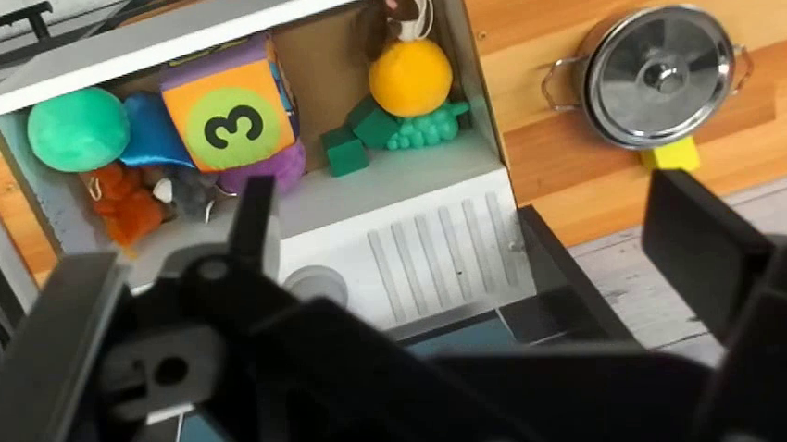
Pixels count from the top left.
1. What width must the gripper clear to close on the lidded pot in centimeters? Round it.
10 cm
2. What's the distance from my viewpoint to the number cube in centimeters? Round it.
46 cm
3. Give the depth of the orange ball relative to the camera. Answer in centimeters. Round it.
49 cm
